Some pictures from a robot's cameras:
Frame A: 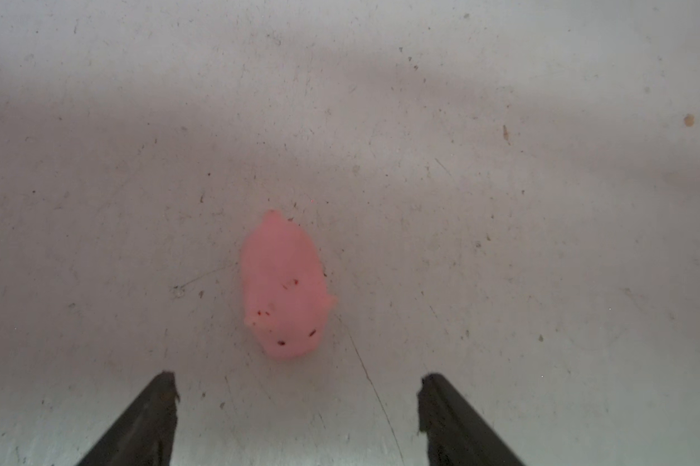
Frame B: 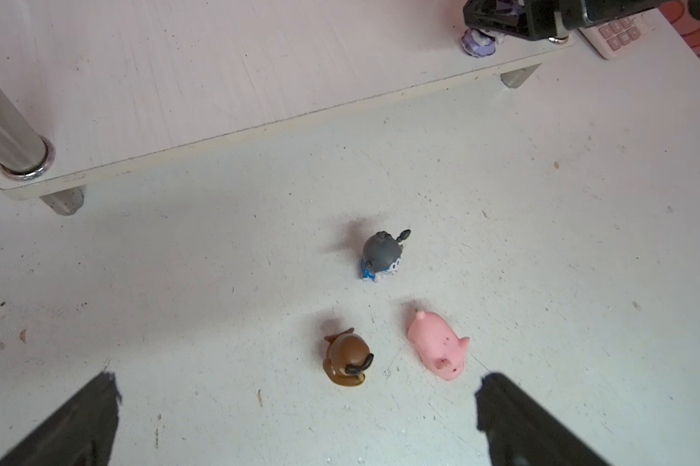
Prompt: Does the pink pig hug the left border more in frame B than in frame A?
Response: No

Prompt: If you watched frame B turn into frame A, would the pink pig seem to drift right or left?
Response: Left

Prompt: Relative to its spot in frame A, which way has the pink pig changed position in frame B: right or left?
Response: Right

